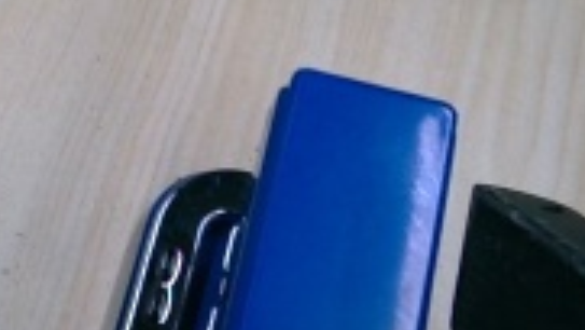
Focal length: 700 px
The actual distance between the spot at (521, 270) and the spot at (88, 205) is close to 0.09 meters.
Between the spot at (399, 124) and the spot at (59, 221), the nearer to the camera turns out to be the spot at (399, 124).
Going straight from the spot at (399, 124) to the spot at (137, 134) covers 0.07 meters.
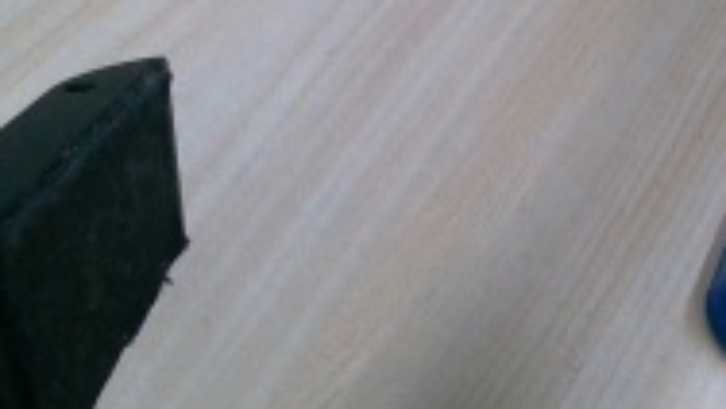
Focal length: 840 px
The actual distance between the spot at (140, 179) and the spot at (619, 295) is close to 0.10 meters.
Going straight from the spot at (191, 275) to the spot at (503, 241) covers 0.06 meters.
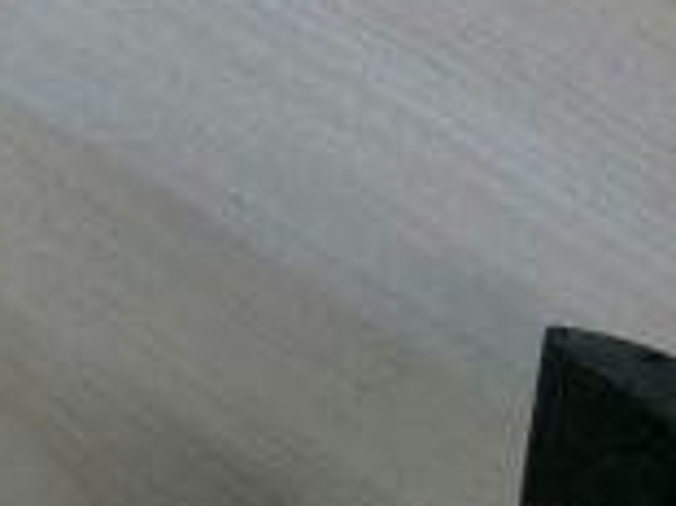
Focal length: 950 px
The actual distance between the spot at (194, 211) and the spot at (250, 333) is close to 0.02 meters.
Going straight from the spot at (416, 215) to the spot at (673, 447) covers 0.07 meters.
